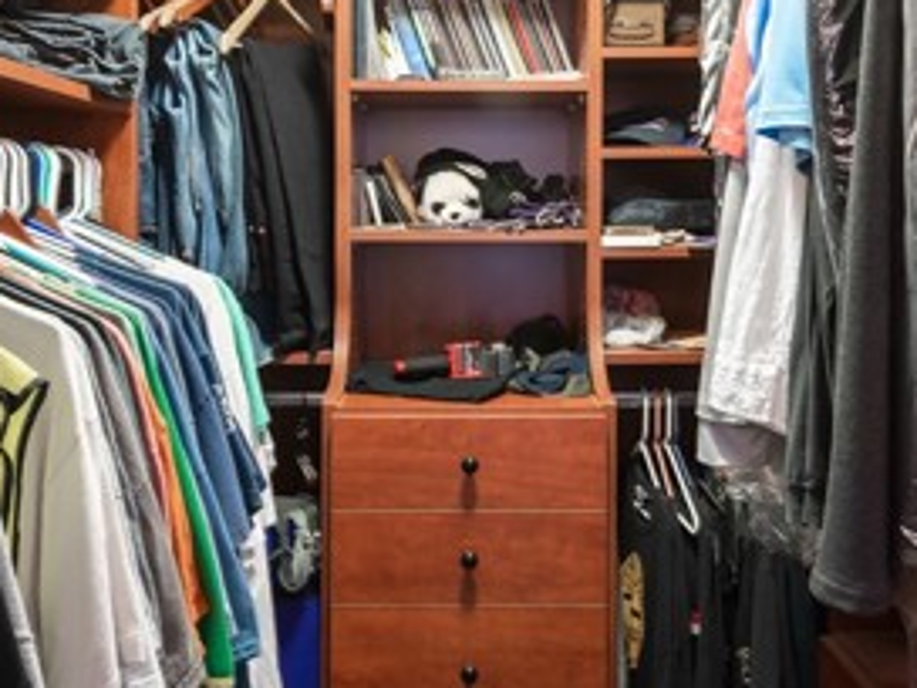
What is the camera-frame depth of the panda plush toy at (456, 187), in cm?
235.5
